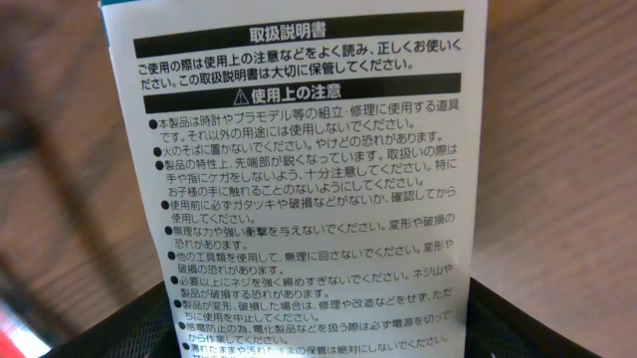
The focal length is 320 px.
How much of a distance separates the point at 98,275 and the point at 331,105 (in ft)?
0.340

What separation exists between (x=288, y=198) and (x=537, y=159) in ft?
0.238

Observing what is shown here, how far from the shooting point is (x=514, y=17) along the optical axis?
0.265ft

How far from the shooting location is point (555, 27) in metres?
0.081

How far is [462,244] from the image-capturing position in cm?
6.9

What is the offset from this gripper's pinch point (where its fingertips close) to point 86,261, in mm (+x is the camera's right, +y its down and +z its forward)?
(-78, -6, 15)

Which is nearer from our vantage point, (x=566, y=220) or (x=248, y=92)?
(x=248, y=92)

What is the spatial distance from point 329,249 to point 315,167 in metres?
0.018

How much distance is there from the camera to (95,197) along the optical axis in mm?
102

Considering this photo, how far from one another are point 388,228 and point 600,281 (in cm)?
8.2

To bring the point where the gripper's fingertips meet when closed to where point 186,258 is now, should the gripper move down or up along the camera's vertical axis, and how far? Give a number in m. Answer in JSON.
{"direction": "up", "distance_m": 0.017}

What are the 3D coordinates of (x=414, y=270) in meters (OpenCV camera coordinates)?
(0.022, 0.021, 0.070)

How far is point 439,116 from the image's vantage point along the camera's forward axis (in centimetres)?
6.3

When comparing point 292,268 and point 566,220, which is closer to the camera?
point 292,268

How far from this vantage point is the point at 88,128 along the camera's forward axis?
96 millimetres

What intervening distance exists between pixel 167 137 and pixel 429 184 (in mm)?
55

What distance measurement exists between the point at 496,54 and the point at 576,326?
92mm

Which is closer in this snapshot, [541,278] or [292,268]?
[292,268]

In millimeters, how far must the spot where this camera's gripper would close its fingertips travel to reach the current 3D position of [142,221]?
60

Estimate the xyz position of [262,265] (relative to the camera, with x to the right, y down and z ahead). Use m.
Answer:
(-0.012, 0.019, 0.072)

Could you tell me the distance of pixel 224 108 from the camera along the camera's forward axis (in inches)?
2.53

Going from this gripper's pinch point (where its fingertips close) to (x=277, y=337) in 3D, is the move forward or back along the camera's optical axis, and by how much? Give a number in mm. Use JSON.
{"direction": "back", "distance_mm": 20}

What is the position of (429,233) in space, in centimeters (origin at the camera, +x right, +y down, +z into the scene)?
(2.4, 1.2, 6.8)

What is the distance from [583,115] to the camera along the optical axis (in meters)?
0.086

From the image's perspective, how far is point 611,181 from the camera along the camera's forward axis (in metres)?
0.090
